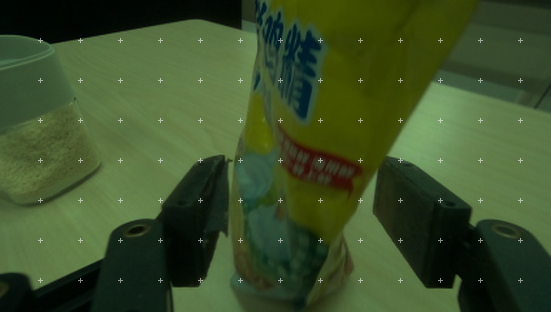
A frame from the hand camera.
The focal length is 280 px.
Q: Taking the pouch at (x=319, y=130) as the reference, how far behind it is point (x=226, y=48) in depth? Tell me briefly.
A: Roughly 45.3 cm farther from the camera.
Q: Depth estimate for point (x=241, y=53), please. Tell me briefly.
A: Estimated at 50.6 cm.
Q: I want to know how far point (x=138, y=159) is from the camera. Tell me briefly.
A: Looks like 26.6 cm.
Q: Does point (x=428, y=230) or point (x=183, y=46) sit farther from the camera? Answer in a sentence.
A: Point (x=183, y=46) sits farther back.
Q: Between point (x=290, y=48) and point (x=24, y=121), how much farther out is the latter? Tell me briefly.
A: Close to 12.3 cm.
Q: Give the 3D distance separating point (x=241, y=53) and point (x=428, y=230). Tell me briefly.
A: ~48.9 cm
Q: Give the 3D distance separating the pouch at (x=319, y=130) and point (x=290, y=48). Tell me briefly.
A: Around 2.2 cm.
